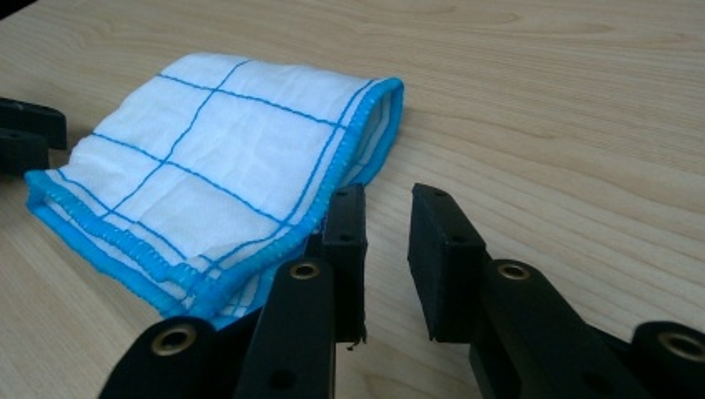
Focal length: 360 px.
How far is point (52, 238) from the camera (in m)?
0.184
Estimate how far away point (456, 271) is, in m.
0.074
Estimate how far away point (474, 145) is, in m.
0.169
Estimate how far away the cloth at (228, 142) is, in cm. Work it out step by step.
True size ≈ 12.2 cm
Edge pixels: (112, 275), (295, 67)
Apparent size = sqrt((295 - 112)^2 + (275 - 67)^2) = 277 px
Distance = focal length * true size / apparent size = 360 * 12.2 / 277 = 15.9 cm
